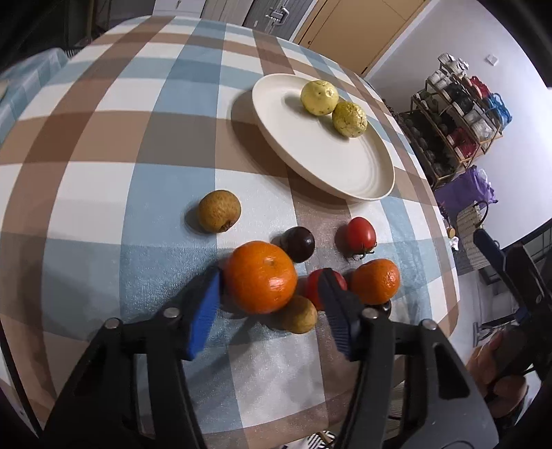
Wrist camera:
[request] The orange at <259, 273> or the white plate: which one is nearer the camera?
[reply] the orange
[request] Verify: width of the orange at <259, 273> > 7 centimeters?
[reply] no
